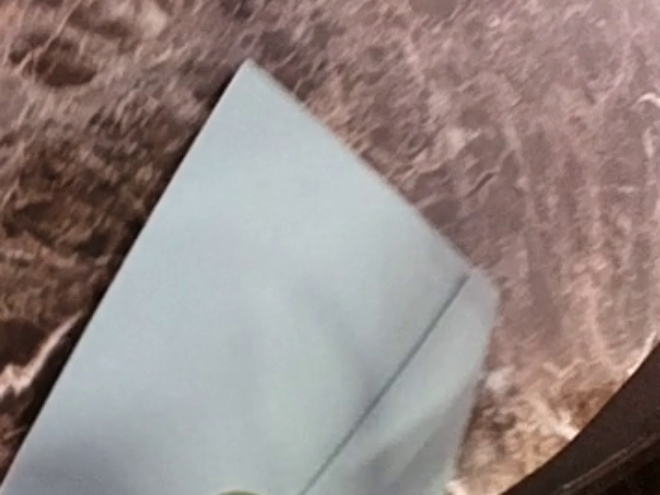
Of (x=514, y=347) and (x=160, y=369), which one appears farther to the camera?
(x=514, y=347)

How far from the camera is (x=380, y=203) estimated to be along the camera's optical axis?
0.588 feet

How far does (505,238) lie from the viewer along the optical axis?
0.218 metres

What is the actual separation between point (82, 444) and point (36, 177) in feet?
0.176

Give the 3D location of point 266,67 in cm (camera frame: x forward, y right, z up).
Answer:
(16.3, -1.6, 4.7)

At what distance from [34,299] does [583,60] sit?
0.295m

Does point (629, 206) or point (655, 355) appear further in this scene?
point (629, 206)

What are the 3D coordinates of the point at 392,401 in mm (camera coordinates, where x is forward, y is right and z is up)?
(165, 17, -40)

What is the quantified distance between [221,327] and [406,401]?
6.0cm

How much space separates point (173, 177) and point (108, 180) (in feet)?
0.052

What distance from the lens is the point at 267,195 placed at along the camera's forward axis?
0.503ft

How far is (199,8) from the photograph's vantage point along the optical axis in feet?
0.502

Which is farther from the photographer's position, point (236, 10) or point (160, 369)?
point (236, 10)

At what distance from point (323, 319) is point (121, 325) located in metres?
0.053

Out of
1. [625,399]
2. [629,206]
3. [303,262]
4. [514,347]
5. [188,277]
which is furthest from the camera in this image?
[629,206]

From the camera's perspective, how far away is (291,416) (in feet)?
0.473

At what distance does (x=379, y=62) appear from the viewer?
194 mm

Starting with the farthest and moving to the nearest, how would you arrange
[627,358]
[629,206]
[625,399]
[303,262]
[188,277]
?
[629,206], [627,358], [303,262], [188,277], [625,399]

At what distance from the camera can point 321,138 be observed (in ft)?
0.556

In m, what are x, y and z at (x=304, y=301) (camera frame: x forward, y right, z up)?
(0.154, -0.006, -0.013)

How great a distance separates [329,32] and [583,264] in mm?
146

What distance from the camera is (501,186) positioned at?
0.224 metres

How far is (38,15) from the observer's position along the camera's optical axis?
0.404 feet
